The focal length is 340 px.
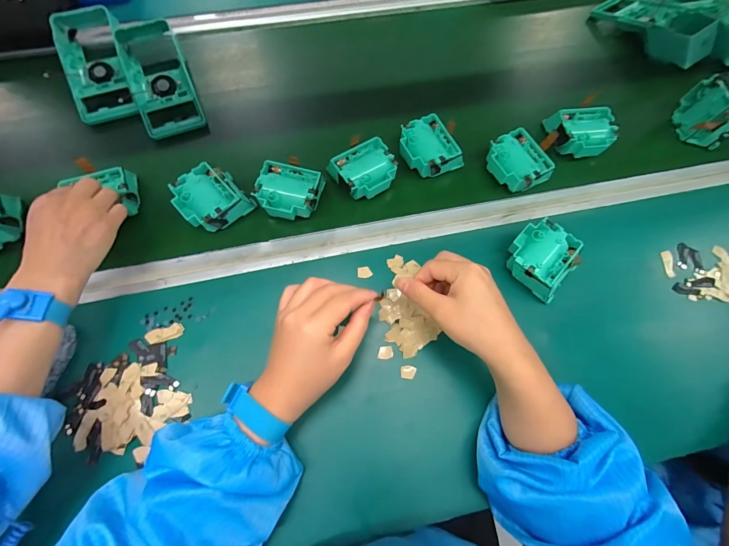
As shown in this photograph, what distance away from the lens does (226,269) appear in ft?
1.384

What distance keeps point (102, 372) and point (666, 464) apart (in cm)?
72.5

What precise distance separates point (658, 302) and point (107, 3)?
0.993m

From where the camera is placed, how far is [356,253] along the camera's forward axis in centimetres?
43.6

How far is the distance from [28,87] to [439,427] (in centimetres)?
80.6

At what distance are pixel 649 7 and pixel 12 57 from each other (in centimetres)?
108.9

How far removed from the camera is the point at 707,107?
0.480 m

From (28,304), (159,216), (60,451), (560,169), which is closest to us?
(28,304)

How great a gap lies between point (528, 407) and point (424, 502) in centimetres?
15.2

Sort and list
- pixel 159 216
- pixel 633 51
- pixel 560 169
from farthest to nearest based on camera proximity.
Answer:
pixel 633 51, pixel 560 169, pixel 159 216

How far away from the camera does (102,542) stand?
0.255 m

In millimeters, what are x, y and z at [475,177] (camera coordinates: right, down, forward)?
(160, -138, 491)

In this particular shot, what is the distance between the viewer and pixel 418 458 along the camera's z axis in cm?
36.4

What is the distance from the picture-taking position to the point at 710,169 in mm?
498

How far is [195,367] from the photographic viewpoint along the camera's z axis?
37.9cm

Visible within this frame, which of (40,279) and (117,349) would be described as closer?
(40,279)

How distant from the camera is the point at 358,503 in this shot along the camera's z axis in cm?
34.7

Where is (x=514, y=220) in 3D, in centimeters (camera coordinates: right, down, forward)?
(20.0, -7.0, 45.3)

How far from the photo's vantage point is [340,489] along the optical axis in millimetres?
351

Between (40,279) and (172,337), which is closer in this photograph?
(40,279)

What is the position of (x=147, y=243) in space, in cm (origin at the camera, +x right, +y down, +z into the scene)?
(-28.1, -3.8, 44.1)

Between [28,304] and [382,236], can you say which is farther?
[382,236]

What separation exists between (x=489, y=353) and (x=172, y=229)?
0.409 meters
